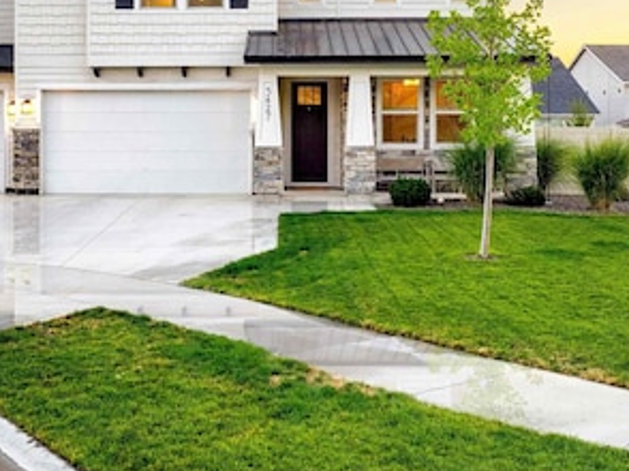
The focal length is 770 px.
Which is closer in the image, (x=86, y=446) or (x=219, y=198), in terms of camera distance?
(x=86, y=446)

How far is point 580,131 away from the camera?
814 inches

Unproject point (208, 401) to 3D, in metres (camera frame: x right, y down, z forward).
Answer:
(-0.73, 1.11, 5.37)

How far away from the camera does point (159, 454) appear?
4.51 metres

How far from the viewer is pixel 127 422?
16.4ft

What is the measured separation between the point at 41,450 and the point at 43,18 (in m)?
16.6

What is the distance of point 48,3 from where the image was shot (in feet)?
61.9

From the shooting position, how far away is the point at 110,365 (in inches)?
243

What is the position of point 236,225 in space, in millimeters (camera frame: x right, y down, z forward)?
(-1468, -198, 14334)

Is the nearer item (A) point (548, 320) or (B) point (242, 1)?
(A) point (548, 320)

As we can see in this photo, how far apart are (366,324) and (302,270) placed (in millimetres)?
2603

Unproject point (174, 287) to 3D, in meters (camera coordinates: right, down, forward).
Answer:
(-1.69, 0.61, 9.25)

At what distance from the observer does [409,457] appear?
14.9 feet

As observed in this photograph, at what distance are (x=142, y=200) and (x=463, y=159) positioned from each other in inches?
297

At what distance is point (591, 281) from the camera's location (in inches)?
380

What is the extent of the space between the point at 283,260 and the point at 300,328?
135 inches

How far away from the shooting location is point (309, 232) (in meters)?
13.3

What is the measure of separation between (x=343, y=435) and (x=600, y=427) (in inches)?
64.1

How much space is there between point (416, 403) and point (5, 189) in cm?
1696

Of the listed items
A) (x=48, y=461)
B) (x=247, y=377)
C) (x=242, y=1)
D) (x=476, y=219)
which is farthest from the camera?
(x=242, y=1)

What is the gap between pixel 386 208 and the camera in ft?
54.6

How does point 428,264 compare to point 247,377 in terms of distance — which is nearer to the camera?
point 247,377

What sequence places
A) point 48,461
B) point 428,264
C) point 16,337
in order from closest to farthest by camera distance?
point 48,461
point 16,337
point 428,264
